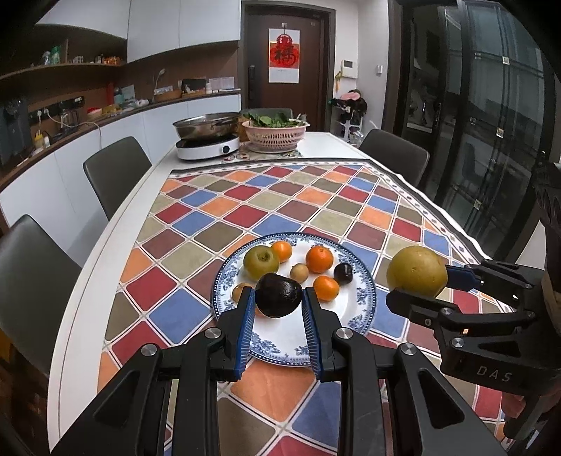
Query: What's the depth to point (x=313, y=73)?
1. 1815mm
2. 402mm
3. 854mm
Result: 1
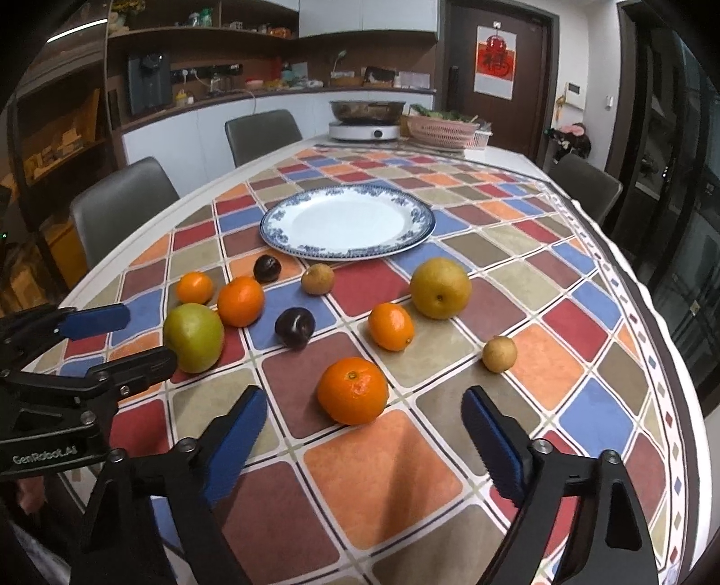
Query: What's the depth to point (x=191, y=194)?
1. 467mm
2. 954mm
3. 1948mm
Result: 1
